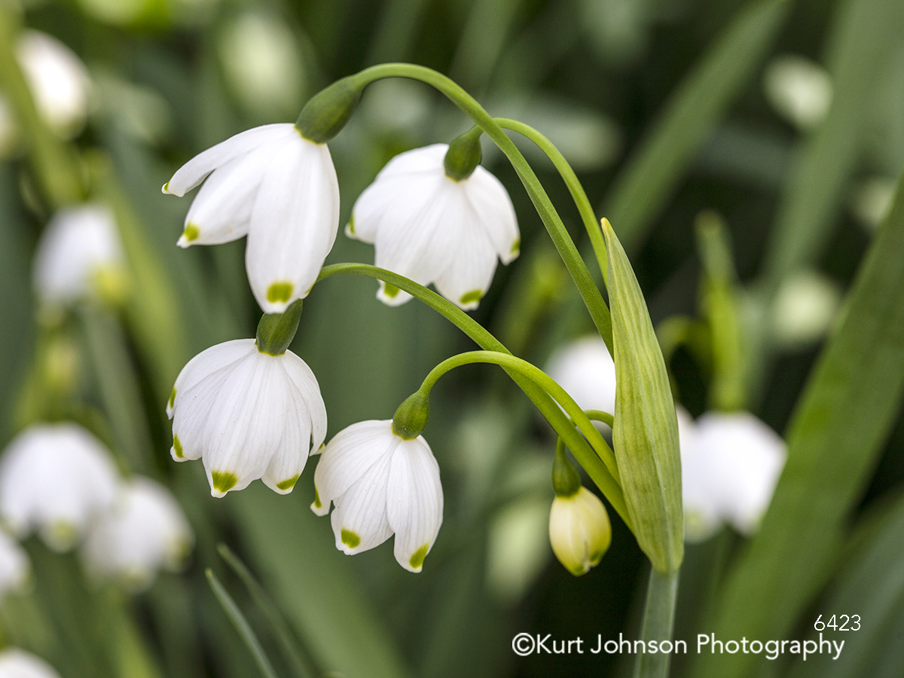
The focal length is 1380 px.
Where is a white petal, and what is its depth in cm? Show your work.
Pixel: (293, 224)
Edges: (273, 312), (309, 142)
Size in the image = √((309 - 273)² + (312 - 142)²) = 174 px
Physical size ≈ 1.9 cm
Distance = focal length · physical size / size in the image = 1380 · 1.9 / 174 = 15.1 cm
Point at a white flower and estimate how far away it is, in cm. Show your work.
Pixel: (267, 206)
Edges: (227, 139), (309, 290)
Size in the image = √((309 - 227)² + (290 - 139)²) = 172 px
Physical size ≈ 1.9 cm
Distance = focal length · physical size / size in the image = 1380 · 1.9 / 172 = 15.2 cm
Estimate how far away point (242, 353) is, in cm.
16.3
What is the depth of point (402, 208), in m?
0.174
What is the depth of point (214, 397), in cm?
16.3
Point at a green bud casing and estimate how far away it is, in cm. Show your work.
Pixel: (644, 416)
Edges: (607, 221), (665, 569)
Size in the image = √((665 - 607)² + (569 - 221)²) = 353 px
Physical size ≈ 4.1 cm
Distance = focal length · physical size / size in the image = 1380 · 4.1 / 353 = 16.0 cm
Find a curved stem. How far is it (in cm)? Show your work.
Pixel: (523, 175)
Edges: (398, 63), (612, 354)
Size in the image = √((612 - 398)² + (354 - 63)²) = 361 px
Physical size ≈ 4.1 cm
Distance = focal length · physical size / size in the image = 1380 · 4.1 / 361 = 15.7 cm
